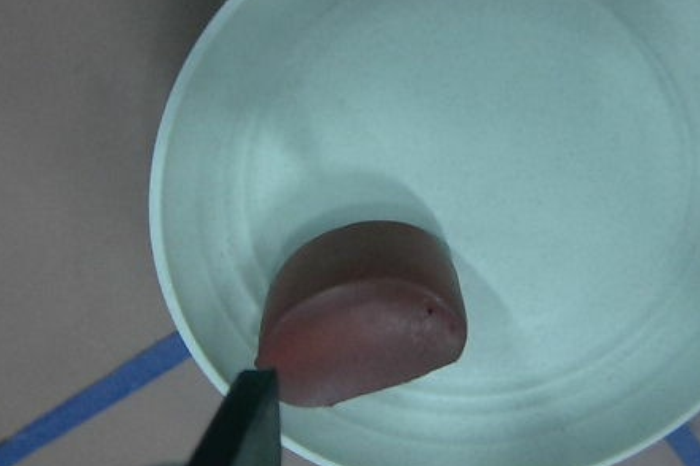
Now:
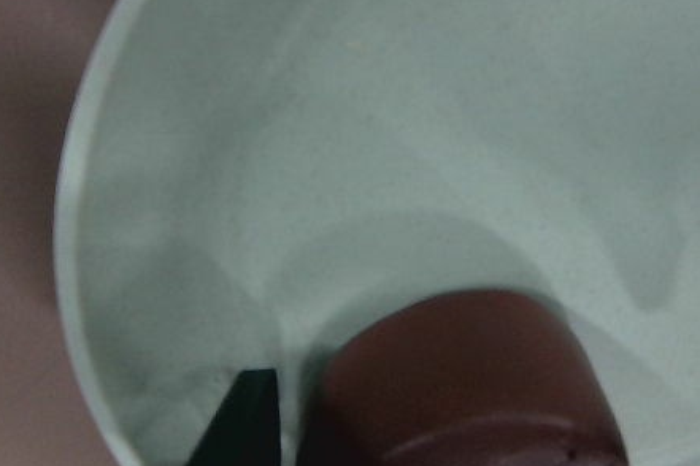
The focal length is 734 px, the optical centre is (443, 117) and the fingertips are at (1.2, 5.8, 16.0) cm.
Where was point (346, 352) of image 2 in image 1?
[304, 248]
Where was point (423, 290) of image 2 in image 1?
[359, 219]
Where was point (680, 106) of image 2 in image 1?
[531, 123]
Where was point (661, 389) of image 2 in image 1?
[510, 321]
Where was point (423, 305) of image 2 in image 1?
[354, 224]
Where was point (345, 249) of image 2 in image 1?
[314, 183]
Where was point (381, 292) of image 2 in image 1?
[332, 216]
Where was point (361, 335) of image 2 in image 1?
[312, 240]
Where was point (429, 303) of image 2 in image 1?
[360, 224]
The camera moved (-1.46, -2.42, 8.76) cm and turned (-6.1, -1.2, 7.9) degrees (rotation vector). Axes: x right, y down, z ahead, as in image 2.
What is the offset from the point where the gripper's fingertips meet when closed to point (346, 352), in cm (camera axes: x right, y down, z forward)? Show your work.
Match in image 1: (304, 248)
Lens distortion: small
Without the rotation = (304, 248) rotated by (6.1, 1.2, -7.9) degrees = (335, 185)
Shift in y = 185 - 352 = -167 px
Pixels from centre = 185 - 117 = 68 px
Depth = (focal length · move down - pixels from centre · move ahead) / shift = (734 · (-2.42) - 68 · 8.76) / (-167) = (-1776.28 - 595.68) / (-167) = -2371.96 / (-167) = 14.2 cm
Right of the camera = (x - centre x) · depth / focal length = (346 - 443) · 14.2 / 734 = -1.9 cm
Down from the camera = (y - centre y) · depth / focal length = (352 - 117) · 14.2 / 734 = 4.5 cm
From the fingertips = (right, down, depth) - fingertips = (-1.9, 4.5, 14.2) - (1.2, 5.8, 16.0) = (-3.1, -1.3, -1.8) cm
If I closed now, would that point be between the fingertips? maybe
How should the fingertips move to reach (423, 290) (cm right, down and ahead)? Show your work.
Match in image 1: (359, 219)
Lens distortion: small
Without the rotation = (359, 219) rotated by (6.1, 1.2, -7.9) degrees = (385, 150)
Shift in y = 150 - 290 = -140 px
Pixels from centre = 150 - 117 = 33 px
Depth = (focal length · move down - pixels from centre · move ahead) / shift = (734 · (-2.42) - 33 · 8.76) / (-140) = (-1776.28 - 289.08) / (-140) = -2065.36 / (-140) = 14.8 cm
Right of the camera = (x - centre x) · depth / focal length = (423 - 443) · 14.8 / 734 = -0.4 cm
Down from the camera = (y - centre y) · depth / focal length = (290 - 117) · 14.8 / 734 = 3.5 cm
From the fingertips = (right, down, depth) - fingertips = (-0.4, 3.5, 14.8) - (1.2, 5.8, 16.0) = (-1.6, -2.3, -1.2) cm
If I closed now, would that point be between the fingertips? no
